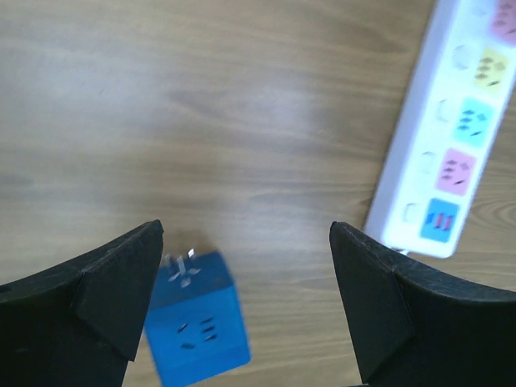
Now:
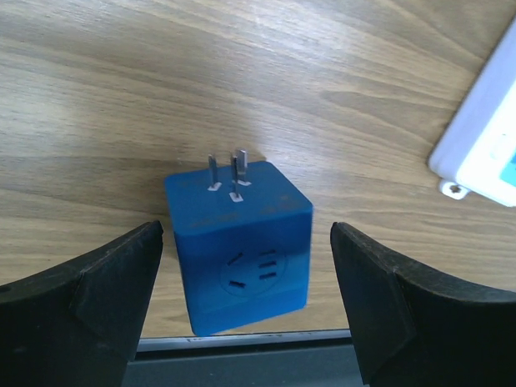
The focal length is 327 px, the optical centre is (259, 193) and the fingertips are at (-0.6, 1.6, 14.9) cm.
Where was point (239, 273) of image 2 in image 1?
[188, 338]
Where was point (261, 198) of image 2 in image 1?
[199, 282]
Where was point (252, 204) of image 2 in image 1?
[195, 287]
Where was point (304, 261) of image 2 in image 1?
[238, 325]
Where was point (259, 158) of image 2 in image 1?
[210, 251]
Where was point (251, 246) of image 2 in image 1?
[194, 316]
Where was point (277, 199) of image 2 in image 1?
[213, 281]
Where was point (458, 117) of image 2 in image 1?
[377, 193]
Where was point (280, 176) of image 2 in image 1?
[221, 263]
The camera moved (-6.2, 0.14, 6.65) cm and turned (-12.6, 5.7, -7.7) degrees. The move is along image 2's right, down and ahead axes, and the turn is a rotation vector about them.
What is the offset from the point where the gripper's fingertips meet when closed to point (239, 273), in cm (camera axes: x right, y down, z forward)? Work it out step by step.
Same point in image 1: (188, 338)
Lens distortion: small
Corrected for the turn = (188, 338) rotated by (12.6, -5.7, 7.7) degrees = (145, 249)
Parallax in x = 145 − 239 = -94 px
Pixels from centre = 145 − 259 = -114 px
Depth = (focal length × move right − pixels from centre × move ahead) / parallax = (327 × (-6.2) − (-114) × 6.65) / (-94) = (-2027.4 − (-758.1)) / (-94) = -1269.3 / (-94) = 13.5 cm
Right of the camera = (x − centre x) × depth / focal length = (239 − 259) × 13.5 / 327 = -0.8 cm
Down from the camera = (y − centre y) × depth / focal length = (273 − 193) × 13.5 / 327 = 3.3 cm
From the fingertips = (right, down, depth) − fingertips = (-0.8, 3.3, 13.5) − (-0.6, 1.6, 14.9) = (-0.2, 1.7, -1.4) cm
Would closing now pinch that exact spot? yes
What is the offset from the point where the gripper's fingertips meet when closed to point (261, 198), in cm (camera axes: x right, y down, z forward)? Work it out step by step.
Same point in image 1: (199, 282)
Lens distortion: small
Corrected for the turn = (199, 282) rotated by (12.6, -5.7, 7.7) degrees = (160, 199)
Parallax in x = 160 − 261 = -101 px
Pixels from centre = 160 − 259 = -99 px
Depth = (focal length × move right − pixels from centre × move ahead) / parallax = (327 × (-6.2) − (-99) × 6.65) / (-101) = (-2027.4 − (-658.35)) / (-101) = -1369.05 / (-101) = 13.6 cm
Right of the camera = (x − centre x) × depth / focal length = (261 − 259) × 13.6 / 327 = 0.1 cm
Down from the camera = (y − centre y) × depth / focal length = (198 − 193) × 13.6 / 327 = 0.2 cm
From the fingertips = (right, down, depth) − fingertips = (0.1, 0.2, 13.6) − (-0.6, 1.6, 14.9) = (0.7, -1.4, -1.3) cm
Would closing now pinch that exact spot? no
